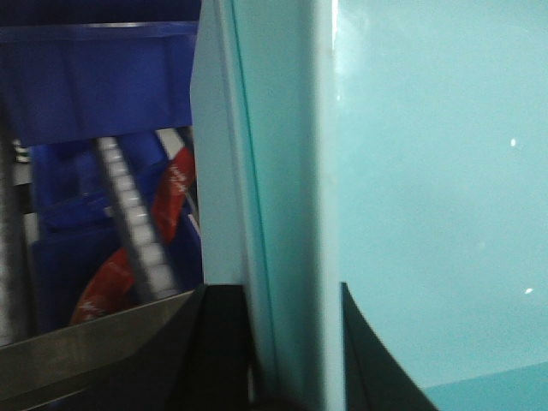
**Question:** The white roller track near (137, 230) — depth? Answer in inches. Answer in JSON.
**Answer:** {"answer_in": 20.6}

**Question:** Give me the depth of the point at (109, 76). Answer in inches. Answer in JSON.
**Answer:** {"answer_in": 23.5}

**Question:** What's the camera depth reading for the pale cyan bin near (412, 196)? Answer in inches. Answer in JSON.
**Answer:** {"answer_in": 7.5}

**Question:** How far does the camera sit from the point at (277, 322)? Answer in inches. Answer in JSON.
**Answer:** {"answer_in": 3.6}

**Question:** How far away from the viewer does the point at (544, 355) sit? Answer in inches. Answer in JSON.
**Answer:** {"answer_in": 8.6}

